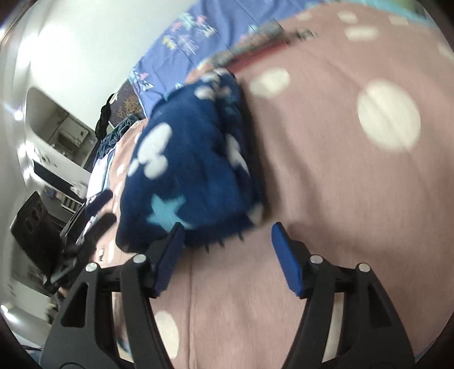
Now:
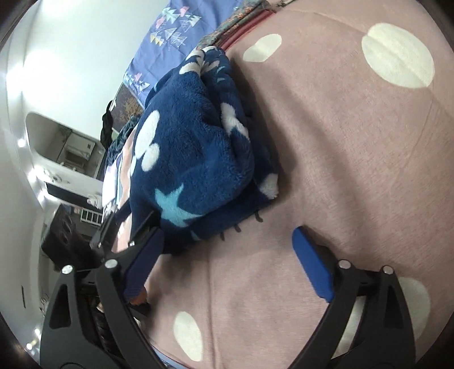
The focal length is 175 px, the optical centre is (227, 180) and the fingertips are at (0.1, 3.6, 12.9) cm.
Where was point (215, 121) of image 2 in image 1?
[223, 151]
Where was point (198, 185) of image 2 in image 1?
[198, 201]
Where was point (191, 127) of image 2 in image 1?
[201, 152]
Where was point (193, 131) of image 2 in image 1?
[202, 156]
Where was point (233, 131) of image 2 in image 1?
[238, 166]
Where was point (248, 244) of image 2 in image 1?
[229, 259]
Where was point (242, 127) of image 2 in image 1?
[243, 162]
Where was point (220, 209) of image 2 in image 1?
[213, 226]
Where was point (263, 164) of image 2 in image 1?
[254, 195]
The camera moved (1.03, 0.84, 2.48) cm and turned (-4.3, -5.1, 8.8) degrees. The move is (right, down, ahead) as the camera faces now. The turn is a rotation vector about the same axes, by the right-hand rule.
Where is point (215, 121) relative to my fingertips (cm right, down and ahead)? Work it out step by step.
Same point in image 1: (223, 151)
Lens distortion: too large to triangulate
Estimated depth: about 12.5 cm
Right of the camera: about -0.9 cm
Down from the camera: about -4.4 cm
From the fingertips = (right, down, depth) - fingertips = (-0.9, -4.4, 12.5) - (0.1, 3.6, 12.9) = (-1.0, -8.0, -0.4) cm
Is that point where the fingertips would close? no
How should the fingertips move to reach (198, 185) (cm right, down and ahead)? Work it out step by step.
Same point in image 1: (198, 201)
Lens distortion: small
Corrected for the turn = (198, 201) rotated by (4.3, 5.1, -8.8) degrees = (216, 191)
Disparity in x = 216 - 198 = 18 px
Pixels from centre = 216 - 227 = -11 px
Depth = (focal length * move right - pixels from centre * move ahead) / disparity = (175 * 1.03 - (-11) * 2.48) / 18 = (180.25 - (-27.28)) / 18 = 207.53 / 18 = 11.5 cm
Right of the camera = (x - centre x) * depth / focal length = (198 - 227) * 11.5 / 175 = -1.9 cm
Down from the camera = (y - centre y) * depth / focal length = (185 - 180) * 11.5 / 175 = 0.3 cm
From the fingertips = (right, down, depth) - fingertips = (-1.9, 0.3, 11.5) - (0.1, 3.6, 12.9) = (-2.0, -3.3, -1.4) cm
Is that point where the fingertips would close? no
